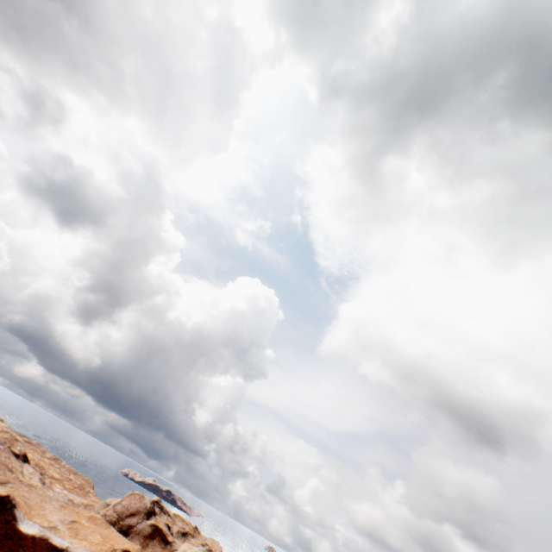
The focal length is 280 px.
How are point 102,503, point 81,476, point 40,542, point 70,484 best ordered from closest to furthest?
point 40,542 → point 102,503 → point 70,484 → point 81,476

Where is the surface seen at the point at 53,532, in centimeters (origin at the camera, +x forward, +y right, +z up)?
(2161, -1739, -2009)

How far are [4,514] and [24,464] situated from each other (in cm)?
1430

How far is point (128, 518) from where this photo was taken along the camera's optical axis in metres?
38.4

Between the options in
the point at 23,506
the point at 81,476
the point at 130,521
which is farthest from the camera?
the point at 81,476

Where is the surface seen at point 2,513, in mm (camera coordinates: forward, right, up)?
(19172, -19022, -16506)

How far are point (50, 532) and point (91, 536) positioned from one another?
14.3ft

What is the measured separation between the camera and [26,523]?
1978cm

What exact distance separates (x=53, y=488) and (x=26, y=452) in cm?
516

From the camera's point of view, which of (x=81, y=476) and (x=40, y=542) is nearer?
(x=40, y=542)

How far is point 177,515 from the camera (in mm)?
54625

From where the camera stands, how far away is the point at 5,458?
27859 millimetres

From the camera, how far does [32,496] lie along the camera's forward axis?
25844mm

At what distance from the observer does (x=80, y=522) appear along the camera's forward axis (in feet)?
82.5

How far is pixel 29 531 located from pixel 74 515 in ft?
26.4

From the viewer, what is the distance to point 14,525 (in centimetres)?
1914

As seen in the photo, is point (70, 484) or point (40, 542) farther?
point (70, 484)

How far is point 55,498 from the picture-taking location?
27.8 metres

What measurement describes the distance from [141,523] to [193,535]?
2099 cm

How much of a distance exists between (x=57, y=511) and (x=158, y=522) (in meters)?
20.3

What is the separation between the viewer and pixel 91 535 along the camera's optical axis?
2422cm

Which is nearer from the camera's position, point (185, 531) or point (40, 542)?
point (40, 542)

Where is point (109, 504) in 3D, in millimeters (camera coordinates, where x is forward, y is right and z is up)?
(40719, -24495, -33784)
